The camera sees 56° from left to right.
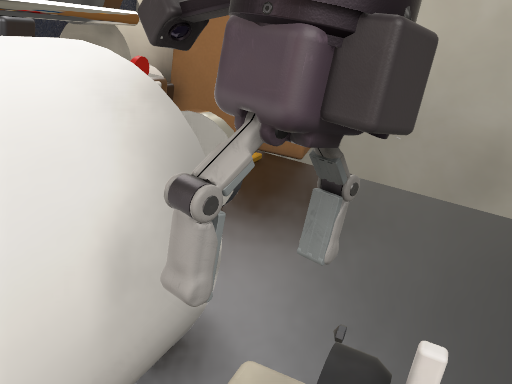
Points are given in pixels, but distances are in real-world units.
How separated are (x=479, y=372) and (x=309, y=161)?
1.882 metres

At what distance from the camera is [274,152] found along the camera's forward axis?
1037 millimetres

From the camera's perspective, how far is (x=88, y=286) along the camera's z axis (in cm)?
19.9

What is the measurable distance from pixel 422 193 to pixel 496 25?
0.728 metres

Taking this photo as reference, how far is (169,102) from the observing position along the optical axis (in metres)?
0.294

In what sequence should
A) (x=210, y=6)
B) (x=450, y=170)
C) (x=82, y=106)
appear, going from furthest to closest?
1. (x=450, y=170)
2. (x=82, y=106)
3. (x=210, y=6)

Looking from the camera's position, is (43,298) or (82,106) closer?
(43,298)

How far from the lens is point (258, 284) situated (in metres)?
0.527

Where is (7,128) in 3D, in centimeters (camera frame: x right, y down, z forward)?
(-9.9, -2.5, 19.2)

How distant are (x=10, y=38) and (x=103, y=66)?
0.050 m

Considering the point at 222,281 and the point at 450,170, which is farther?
the point at 450,170

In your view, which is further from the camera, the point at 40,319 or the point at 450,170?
the point at 450,170

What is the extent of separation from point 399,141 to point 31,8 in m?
1.702

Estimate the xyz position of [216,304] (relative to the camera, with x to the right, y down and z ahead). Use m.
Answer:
(-0.039, 0.112, 0.479)

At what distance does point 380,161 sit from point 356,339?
1788 mm

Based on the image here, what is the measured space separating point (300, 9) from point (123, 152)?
125 mm

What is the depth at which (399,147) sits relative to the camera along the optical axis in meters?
2.117

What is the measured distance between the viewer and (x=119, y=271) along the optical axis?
8.55 inches

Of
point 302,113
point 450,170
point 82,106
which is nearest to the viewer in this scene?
point 302,113

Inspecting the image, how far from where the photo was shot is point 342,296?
20.93 inches

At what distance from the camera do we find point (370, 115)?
14.8cm

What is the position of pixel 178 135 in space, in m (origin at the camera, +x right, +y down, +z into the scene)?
(-0.045, -0.033, 0.282)

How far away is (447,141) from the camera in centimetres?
203.3
